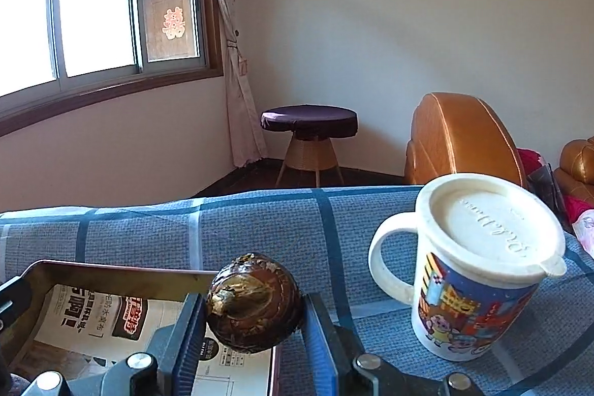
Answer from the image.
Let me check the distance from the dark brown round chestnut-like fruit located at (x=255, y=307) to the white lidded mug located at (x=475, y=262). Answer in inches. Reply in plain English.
As the crow flies, the dark brown round chestnut-like fruit located at (x=255, y=307) to the white lidded mug located at (x=475, y=262) is 4.1 inches.

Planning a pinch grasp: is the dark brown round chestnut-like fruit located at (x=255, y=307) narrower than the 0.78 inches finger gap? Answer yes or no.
no

